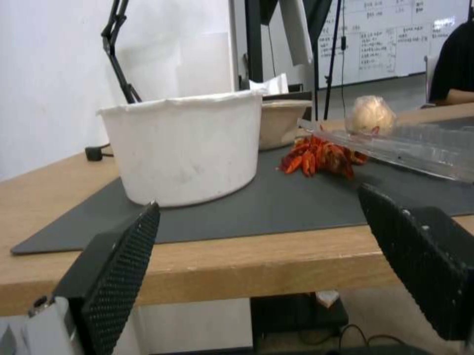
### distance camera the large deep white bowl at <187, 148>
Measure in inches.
Around 10.2 in.

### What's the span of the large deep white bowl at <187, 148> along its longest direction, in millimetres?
I'd guess 181 mm.

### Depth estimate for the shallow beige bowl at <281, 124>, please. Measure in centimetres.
Somewhere near 47.1 cm.

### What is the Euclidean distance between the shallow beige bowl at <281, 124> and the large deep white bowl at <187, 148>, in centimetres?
Straight line: 26.1 cm.

